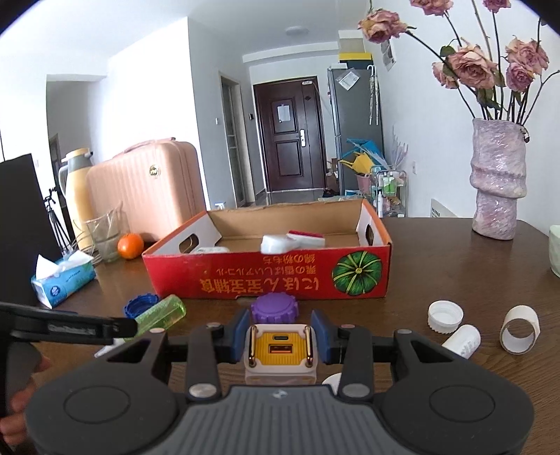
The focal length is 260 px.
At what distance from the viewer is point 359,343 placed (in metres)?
0.08

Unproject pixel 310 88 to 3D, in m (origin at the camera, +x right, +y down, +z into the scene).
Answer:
(0.514, -2.892, 3.891)

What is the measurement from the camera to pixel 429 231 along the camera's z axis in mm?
469

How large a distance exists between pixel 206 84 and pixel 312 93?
6.974 ft

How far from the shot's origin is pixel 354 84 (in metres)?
2.37

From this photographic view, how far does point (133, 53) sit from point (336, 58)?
323.4cm

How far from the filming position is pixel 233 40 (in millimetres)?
2893

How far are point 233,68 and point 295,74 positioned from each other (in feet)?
3.78

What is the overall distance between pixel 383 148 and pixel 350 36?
1.79 metres

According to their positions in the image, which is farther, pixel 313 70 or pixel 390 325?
pixel 313 70

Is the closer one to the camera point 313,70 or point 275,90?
point 313,70

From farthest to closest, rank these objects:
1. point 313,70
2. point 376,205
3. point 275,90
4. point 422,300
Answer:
point 275,90, point 313,70, point 376,205, point 422,300

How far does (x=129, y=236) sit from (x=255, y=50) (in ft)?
14.69

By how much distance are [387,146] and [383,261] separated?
259.1cm

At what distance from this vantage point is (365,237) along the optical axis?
0.41m

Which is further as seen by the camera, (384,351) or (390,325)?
(390,325)

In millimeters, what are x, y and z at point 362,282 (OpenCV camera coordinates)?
(94, 34, 292)

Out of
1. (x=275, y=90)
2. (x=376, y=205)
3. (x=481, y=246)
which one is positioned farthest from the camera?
(x=275, y=90)

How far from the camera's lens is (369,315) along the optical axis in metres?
0.27

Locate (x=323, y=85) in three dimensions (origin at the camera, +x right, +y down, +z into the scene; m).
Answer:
(0.729, -2.913, 3.818)

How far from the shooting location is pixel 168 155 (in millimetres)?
488

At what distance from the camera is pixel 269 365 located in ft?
0.35

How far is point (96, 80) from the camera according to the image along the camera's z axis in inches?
89.25
